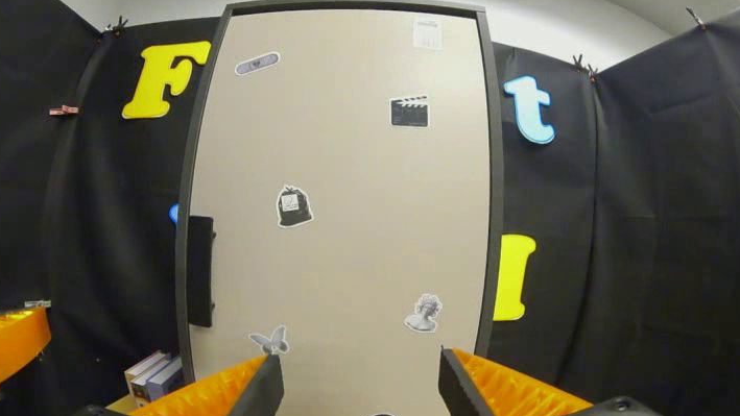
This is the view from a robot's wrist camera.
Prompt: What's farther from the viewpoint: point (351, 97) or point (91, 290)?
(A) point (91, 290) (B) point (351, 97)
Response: (A)

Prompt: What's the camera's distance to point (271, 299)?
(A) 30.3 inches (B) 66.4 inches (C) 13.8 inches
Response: (C)

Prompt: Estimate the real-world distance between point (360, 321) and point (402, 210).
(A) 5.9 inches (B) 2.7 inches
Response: (A)

